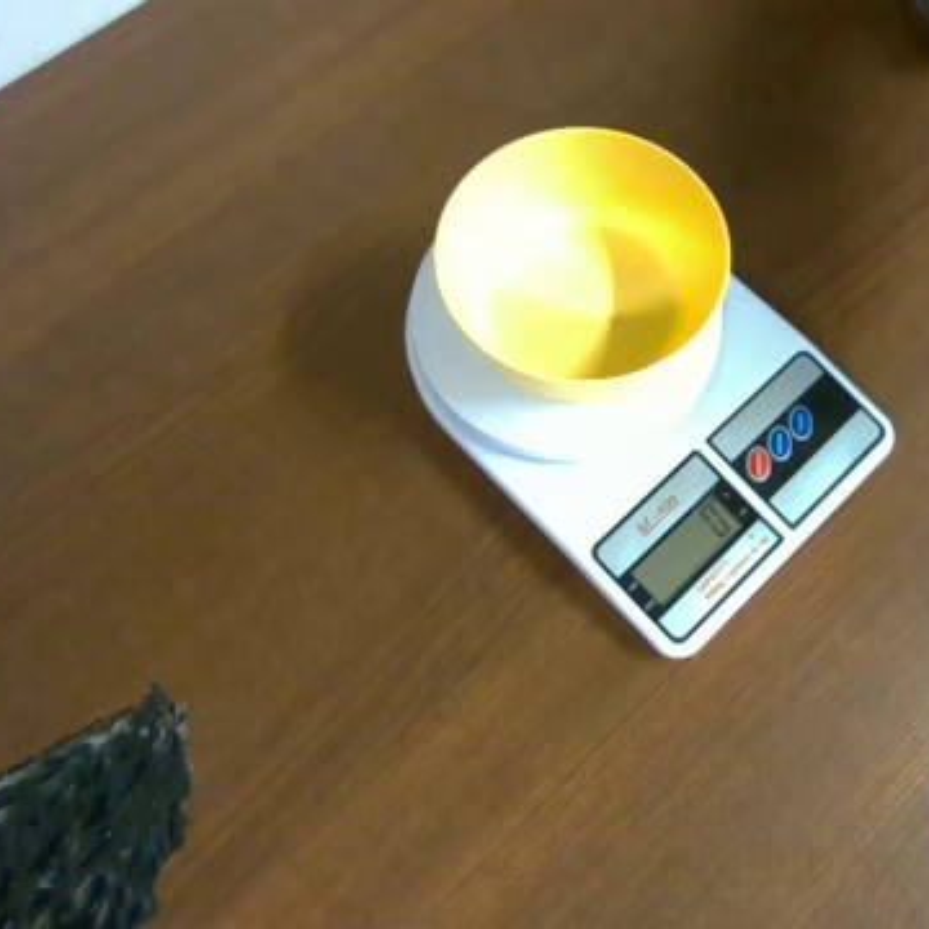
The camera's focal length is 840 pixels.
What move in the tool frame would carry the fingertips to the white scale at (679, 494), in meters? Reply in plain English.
It's 0.041 metres right, 0.103 metres down and 0.259 metres forward.
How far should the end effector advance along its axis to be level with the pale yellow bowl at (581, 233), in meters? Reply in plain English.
The pale yellow bowl is 0.327 metres ahead.
